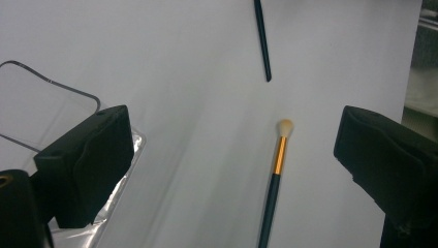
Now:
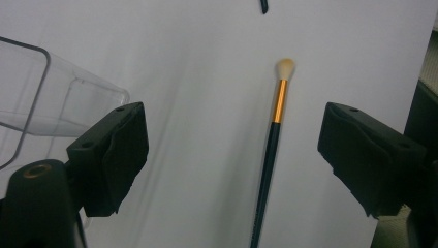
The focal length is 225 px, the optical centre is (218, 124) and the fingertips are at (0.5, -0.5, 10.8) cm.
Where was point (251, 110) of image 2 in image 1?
[254, 161]
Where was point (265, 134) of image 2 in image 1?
[266, 185]
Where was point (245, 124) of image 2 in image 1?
[248, 174]
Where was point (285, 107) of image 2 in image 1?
[285, 161]
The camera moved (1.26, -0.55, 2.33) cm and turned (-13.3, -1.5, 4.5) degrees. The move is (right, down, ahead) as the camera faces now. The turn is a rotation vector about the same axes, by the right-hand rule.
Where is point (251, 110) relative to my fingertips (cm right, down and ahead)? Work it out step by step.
Match in image 1: (254, 161)
Lens distortion: small
Corrected for the turn = (254, 161) rotated by (13.3, 1.5, -4.5) degrees = (260, 105)
Shift in x = 260 - 251 = 9 px, too small to triangulate
Depth ~ 18.9 cm
Right of the camera = (x - centre x) * depth / focal length = (251 - 218) * 18.9 / 225 = 2.8 cm
Down from the camera = (y - centre y) * depth / focal length = (110 - 124) * 18.9 / 225 = -1.2 cm
From the fingertips = (right, down, depth) - fingertips = (2.8, -1.2, 18.9) - (0.5, -0.5, 10.8) = (2.3, -0.7, 8.1) cm
Is that point where the fingertips would close? no
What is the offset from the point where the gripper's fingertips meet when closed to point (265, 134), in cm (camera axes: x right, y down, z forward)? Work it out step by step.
Match in image 1: (266, 185)
Lens distortion: small
Corrected for the turn = (266, 185) rotated by (13.3, 1.5, -4.5) degrees = (273, 128)
Shift in x = 273 - 265 = 8 px, too small to triangulate
Depth ~ 18.6 cm
Right of the camera = (x - centre x) * depth / focal length = (265 - 218) * 18.6 / 225 = 3.9 cm
Down from the camera = (y - centre y) * depth / focal length = (134 - 124) * 18.6 / 225 = 0.8 cm
From the fingertips = (right, down, depth) - fingertips = (3.9, 0.8, 18.6) - (0.5, -0.5, 10.8) = (3.4, 1.3, 7.8) cm
Is that point where the fingertips would close? no
